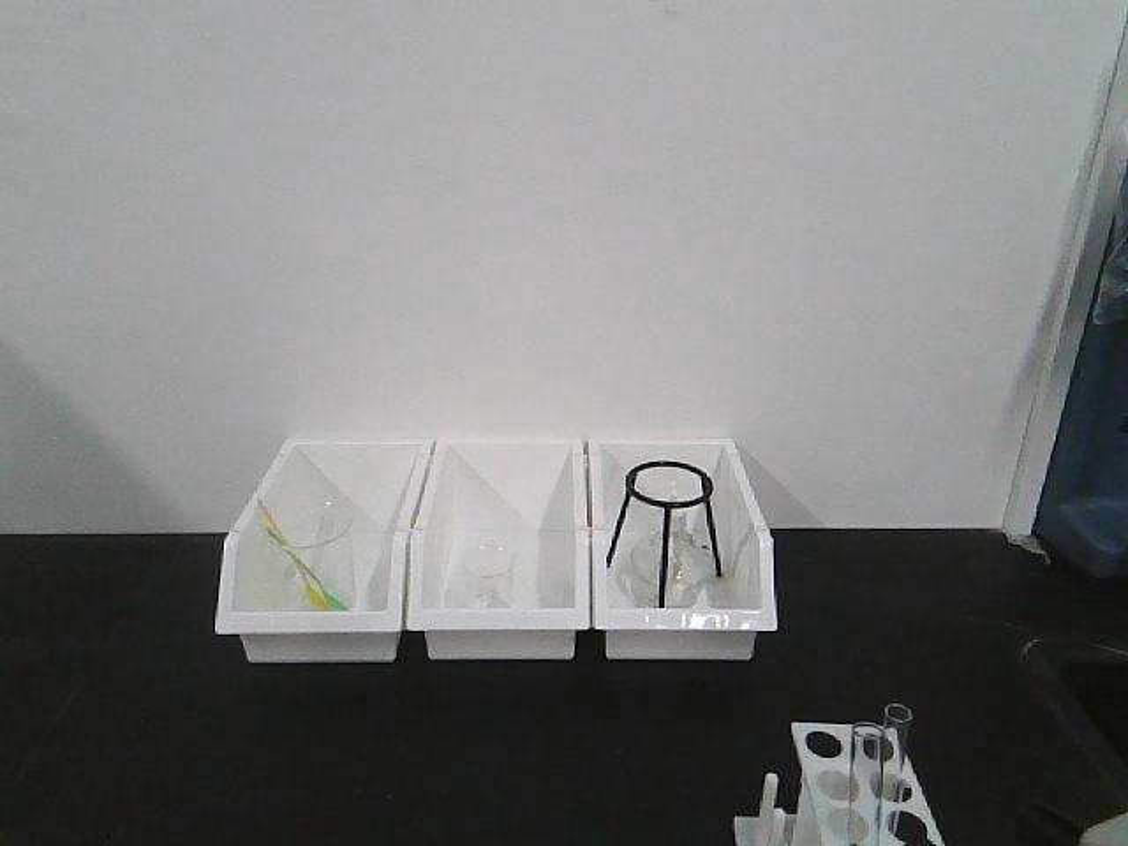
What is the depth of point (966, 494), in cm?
95.1
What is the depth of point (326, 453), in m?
0.91
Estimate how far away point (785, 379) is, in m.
0.89
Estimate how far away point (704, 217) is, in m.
0.82
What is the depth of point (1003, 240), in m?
0.84
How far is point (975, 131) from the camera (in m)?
0.79
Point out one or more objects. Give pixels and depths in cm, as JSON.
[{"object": "yellow green stirring rod", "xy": [314, 591], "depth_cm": 83.7}, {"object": "grey-blue pegboard drying rack", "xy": [1081, 524], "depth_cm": 88.5}, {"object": "small clear glass dish", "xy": [485, 570], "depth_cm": 87.4}, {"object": "clear glass beaker", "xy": [318, 527], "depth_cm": 92.5}]
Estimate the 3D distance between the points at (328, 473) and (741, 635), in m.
0.45
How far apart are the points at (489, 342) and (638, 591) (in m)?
0.29
